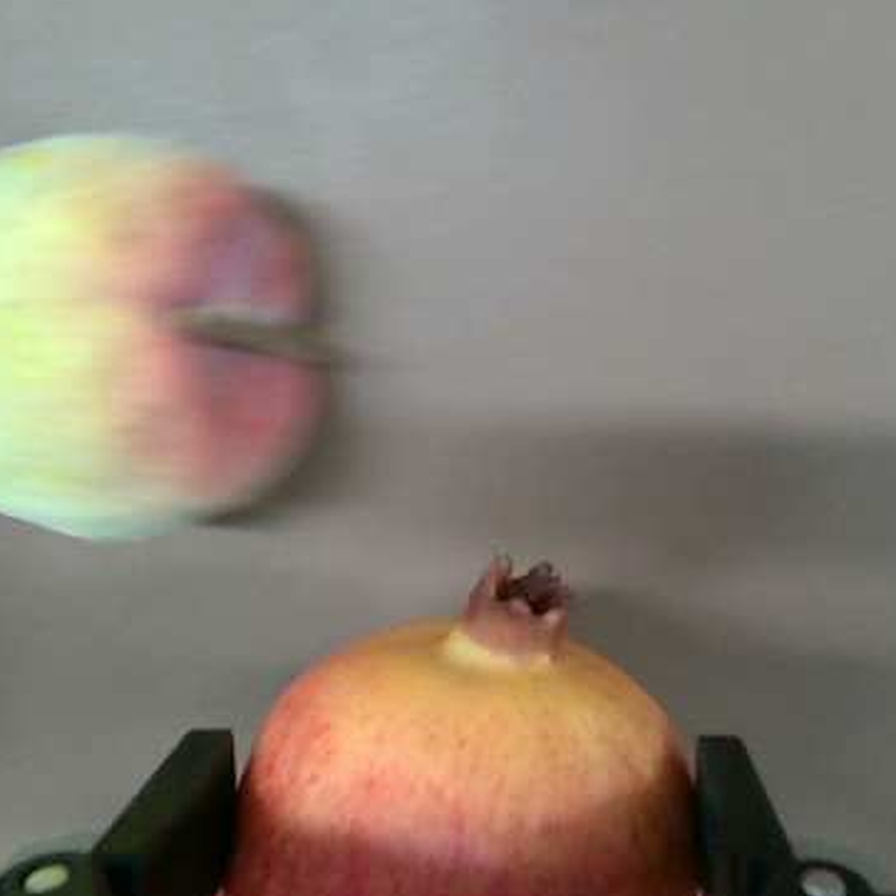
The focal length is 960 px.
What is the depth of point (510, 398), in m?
0.235
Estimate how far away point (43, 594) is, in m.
0.243
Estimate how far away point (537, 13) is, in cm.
22.3
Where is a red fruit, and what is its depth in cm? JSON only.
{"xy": [465, 807], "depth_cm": 12.9}
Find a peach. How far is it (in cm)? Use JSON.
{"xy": [100, 353], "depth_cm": 16.4}
